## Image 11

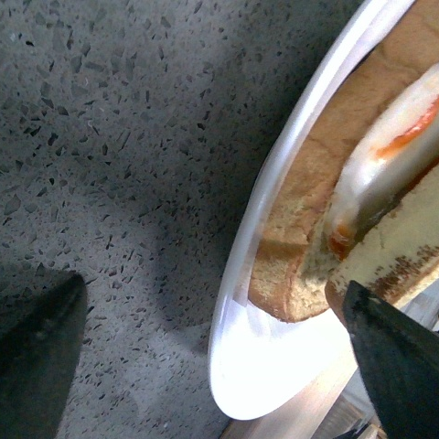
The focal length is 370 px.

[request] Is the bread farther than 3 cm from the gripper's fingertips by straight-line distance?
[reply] yes
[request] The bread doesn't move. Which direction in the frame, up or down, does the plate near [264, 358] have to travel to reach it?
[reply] up
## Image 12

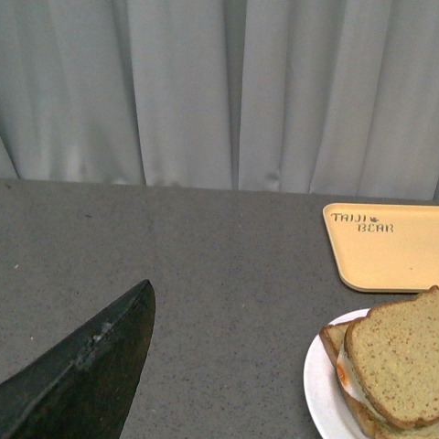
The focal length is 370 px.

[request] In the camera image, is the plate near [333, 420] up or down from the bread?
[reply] down
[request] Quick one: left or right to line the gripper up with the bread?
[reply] right
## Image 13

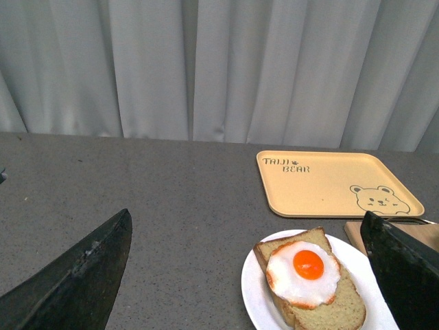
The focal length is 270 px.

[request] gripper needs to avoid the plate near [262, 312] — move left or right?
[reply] left
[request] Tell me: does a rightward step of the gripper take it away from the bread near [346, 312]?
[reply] no
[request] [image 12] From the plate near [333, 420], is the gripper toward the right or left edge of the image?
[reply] left
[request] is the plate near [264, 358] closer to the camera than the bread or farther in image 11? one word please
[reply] farther
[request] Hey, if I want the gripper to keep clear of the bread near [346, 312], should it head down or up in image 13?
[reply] up
